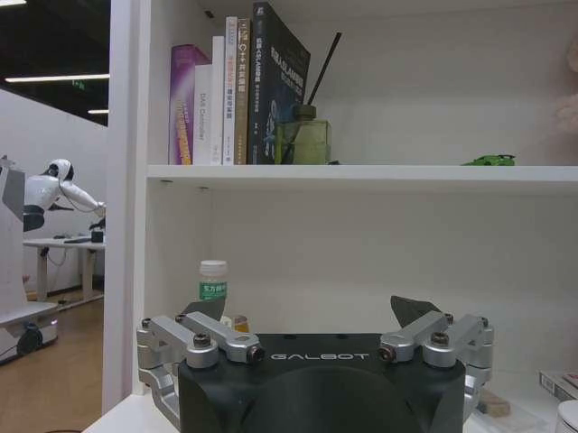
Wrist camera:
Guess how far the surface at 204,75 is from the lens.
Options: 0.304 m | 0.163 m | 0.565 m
0.565 m
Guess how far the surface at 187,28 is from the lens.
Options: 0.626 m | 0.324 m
0.626 m
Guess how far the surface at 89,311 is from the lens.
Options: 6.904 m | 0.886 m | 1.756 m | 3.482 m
3.482 m
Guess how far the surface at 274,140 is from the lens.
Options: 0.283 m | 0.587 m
0.587 m
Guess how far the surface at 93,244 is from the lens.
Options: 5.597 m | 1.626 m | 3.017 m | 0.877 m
3.017 m
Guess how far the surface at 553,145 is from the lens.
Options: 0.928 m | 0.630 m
0.630 m
